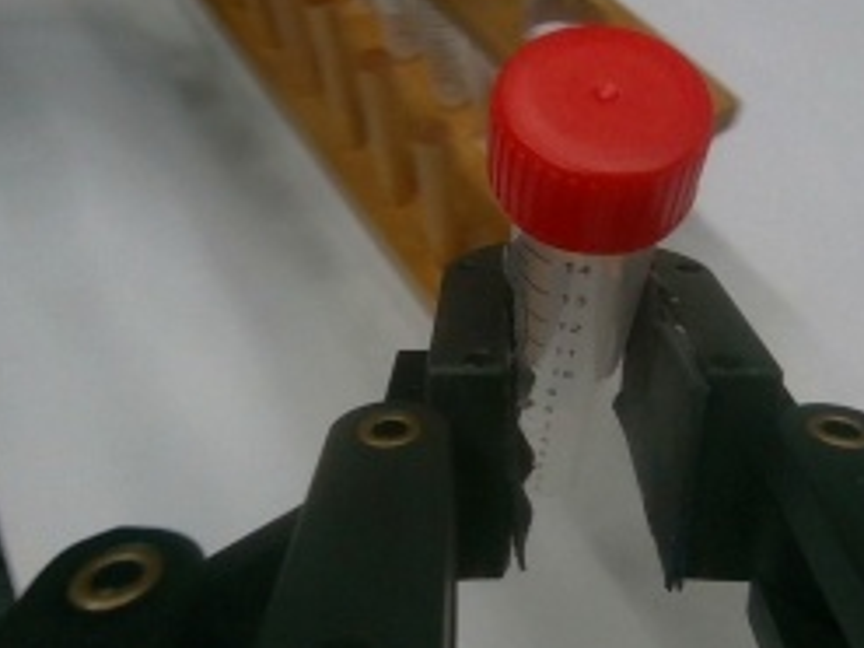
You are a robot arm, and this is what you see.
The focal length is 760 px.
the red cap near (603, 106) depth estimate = 2.2 in
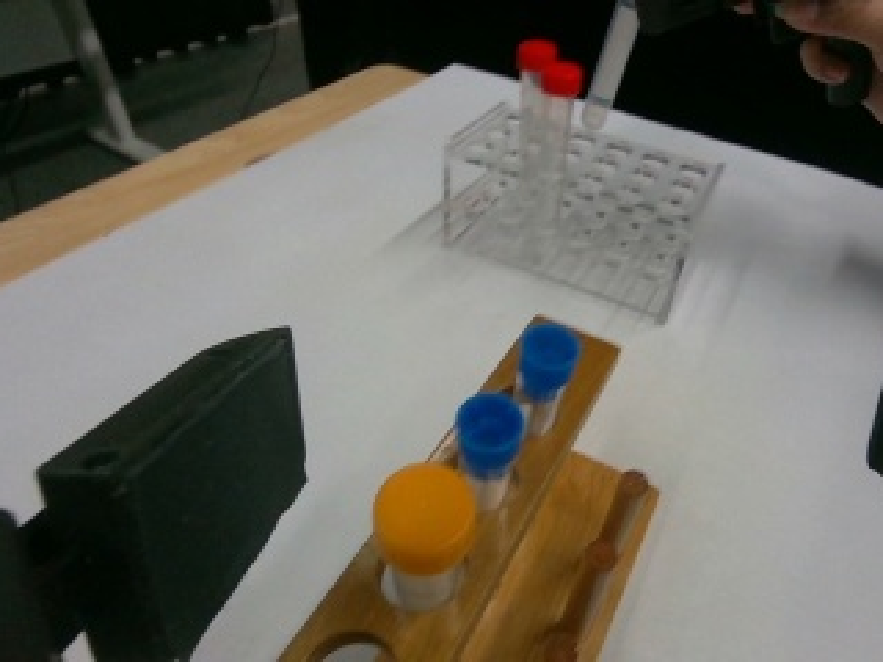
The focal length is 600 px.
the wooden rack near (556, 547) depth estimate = 9.3 in
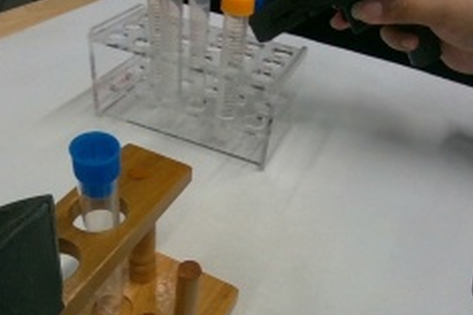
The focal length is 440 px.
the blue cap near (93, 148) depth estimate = 5.7 in
